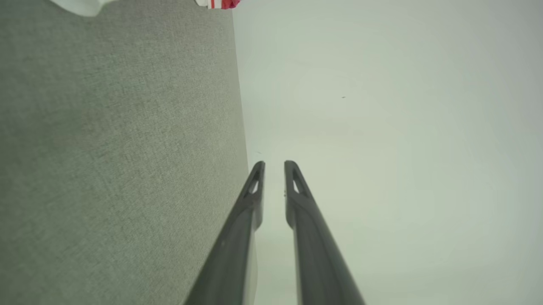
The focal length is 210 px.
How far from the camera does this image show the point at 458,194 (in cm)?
51.2

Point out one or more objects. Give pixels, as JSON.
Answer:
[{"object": "garment", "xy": [220, 3]}, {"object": "bench", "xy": [118, 148]}]
